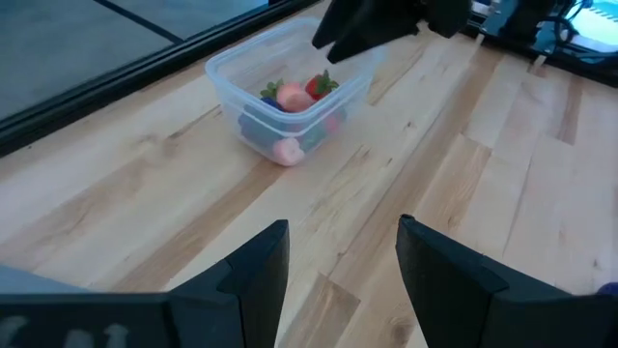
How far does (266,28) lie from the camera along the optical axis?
0.527m

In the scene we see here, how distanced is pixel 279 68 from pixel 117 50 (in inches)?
83.26

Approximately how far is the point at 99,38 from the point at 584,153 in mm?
2590

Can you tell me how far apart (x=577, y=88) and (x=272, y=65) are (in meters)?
0.492

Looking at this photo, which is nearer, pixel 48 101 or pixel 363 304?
pixel 363 304

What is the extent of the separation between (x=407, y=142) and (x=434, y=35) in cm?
31.3

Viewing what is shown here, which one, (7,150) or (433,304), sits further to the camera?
(7,150)

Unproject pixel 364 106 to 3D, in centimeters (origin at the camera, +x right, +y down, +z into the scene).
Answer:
(6.9, -9.3, 41.2)

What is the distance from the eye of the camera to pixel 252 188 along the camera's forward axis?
12.14 inches

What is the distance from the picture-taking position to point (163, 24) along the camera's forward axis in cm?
226.8

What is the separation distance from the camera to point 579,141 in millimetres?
410

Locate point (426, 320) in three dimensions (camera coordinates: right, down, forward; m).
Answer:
(0.031, 0.038, 0.083)

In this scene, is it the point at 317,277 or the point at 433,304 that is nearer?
the point at 433,304

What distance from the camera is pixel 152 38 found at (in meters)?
2.132

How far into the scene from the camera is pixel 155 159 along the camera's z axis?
0.319 m

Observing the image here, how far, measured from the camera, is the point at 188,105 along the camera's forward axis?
1.239ft

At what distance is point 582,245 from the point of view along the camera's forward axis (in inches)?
11.93
